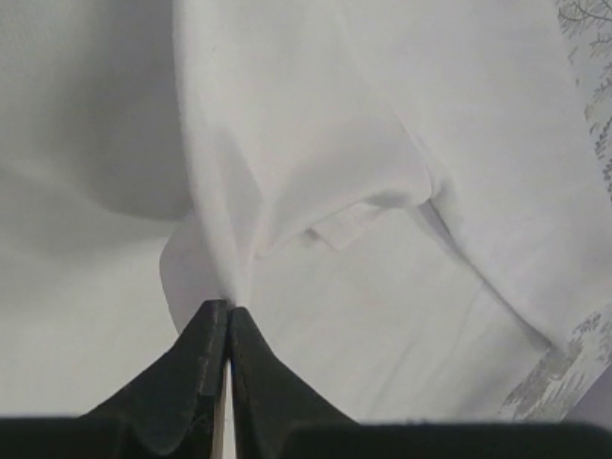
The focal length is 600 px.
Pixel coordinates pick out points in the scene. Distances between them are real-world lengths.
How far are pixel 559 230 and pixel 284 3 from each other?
0.313 meters

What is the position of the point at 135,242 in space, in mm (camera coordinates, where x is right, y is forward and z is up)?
(-59, 200, -4)

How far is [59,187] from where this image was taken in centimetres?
17.0

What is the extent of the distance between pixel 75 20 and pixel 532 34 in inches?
8.54

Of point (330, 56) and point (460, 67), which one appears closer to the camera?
point (330, 56)

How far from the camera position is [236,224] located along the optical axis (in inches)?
7.76

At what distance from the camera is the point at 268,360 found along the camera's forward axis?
0.101 meters

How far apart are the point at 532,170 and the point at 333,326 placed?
151mm

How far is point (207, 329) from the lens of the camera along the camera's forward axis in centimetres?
11.7

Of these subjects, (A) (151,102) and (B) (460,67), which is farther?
(B) (460,67)

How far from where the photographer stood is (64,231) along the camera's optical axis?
17.9cm

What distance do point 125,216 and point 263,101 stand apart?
61 millimetres

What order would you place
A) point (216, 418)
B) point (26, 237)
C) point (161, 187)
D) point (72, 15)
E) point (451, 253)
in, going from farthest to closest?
point (451, 253), point (161, 187), point (26, 237), point (72, 15), point (216, 418)

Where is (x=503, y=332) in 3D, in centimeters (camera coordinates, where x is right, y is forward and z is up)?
(15.0, 47.7, -7.9)

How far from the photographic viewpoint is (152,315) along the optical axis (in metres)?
0.223

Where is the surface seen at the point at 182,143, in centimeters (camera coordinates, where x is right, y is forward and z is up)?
(-3.6, 17.3, 2.5)

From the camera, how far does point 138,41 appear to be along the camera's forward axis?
16.4cm

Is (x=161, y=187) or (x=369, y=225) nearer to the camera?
(x=161, y=187)

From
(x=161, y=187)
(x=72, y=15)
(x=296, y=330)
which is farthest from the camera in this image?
(x=296, y=330)

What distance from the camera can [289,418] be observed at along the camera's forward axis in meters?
0.077

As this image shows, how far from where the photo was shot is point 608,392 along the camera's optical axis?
0.799 metres

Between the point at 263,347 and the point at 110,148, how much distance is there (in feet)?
0.313

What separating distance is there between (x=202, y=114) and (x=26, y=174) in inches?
2.12
